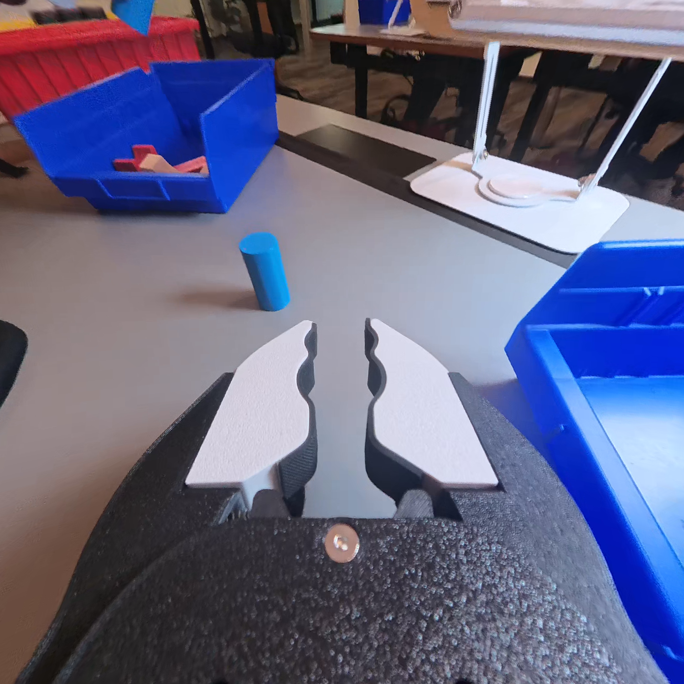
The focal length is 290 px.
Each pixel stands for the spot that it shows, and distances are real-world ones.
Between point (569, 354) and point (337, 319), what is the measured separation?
16.8 centimetres

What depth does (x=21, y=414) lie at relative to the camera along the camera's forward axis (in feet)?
0.675

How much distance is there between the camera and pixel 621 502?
11.5cm

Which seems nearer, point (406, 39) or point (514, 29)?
point (514, 29)

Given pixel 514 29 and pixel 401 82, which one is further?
pixel 401 82

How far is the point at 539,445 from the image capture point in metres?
0.180

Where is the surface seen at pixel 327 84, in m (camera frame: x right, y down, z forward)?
(-0.182, -3.249, 3.622)

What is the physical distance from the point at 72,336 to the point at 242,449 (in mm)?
278

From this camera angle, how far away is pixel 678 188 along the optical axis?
1636mm

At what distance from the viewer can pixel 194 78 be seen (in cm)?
47.5

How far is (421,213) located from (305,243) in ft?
0.488

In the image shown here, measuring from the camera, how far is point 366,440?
0.248ft

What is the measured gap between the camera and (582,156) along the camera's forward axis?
2.047 m

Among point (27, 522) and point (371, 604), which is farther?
point (27, 522)

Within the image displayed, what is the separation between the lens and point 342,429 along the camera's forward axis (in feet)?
0.628

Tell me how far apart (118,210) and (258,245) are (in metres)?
0.304

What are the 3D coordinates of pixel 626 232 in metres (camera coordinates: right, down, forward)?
(0.309, -0.119, 0.312)

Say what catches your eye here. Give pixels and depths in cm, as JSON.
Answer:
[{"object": "table", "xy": [111, 333], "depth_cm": 25.1}]
